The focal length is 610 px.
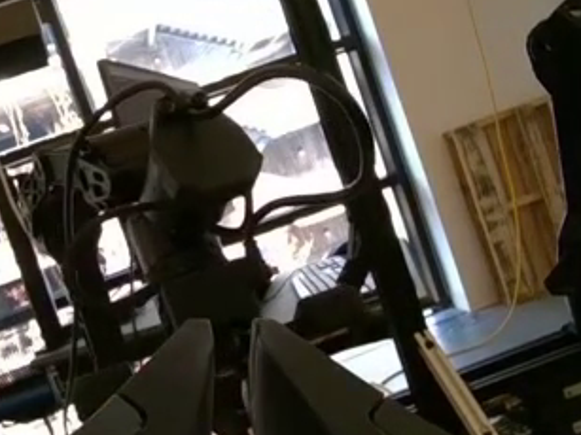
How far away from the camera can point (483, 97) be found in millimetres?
3789

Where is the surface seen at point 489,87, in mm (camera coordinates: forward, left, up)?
(3794, -1101, 736)

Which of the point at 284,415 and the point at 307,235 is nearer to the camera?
the point at 284,415

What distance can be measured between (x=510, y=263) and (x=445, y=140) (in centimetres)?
81.9

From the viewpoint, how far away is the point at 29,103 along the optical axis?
318.8 cm

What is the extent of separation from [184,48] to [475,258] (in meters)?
2.07

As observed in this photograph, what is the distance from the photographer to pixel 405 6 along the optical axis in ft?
12.00

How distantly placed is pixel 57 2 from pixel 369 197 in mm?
3045

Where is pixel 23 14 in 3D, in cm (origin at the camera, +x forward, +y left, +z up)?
(311.1, 142.4, 110.0)

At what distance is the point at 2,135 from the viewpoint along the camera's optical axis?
3150 mm

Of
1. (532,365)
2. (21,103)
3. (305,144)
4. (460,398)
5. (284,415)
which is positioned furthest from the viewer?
(305,144)

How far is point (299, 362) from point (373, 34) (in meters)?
3.73

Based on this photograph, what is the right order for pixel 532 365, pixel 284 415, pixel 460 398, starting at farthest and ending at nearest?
1. pixel 532 365
2. pixel 460 398
3. pixel 284 415

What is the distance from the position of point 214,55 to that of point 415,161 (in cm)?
129.9

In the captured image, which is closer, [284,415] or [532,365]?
[284,415]

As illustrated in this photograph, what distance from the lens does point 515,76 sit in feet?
12.57

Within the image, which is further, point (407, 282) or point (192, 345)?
point (407, 282)

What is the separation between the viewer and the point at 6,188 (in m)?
1.18

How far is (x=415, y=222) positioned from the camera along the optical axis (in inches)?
153.98

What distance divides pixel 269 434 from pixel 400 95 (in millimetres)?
3699

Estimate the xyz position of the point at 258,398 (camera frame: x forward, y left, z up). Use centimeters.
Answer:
(9.4, 0.5, -2.8)

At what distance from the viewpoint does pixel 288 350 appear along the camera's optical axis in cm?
9.0

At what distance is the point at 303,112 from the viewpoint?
360.7 cm
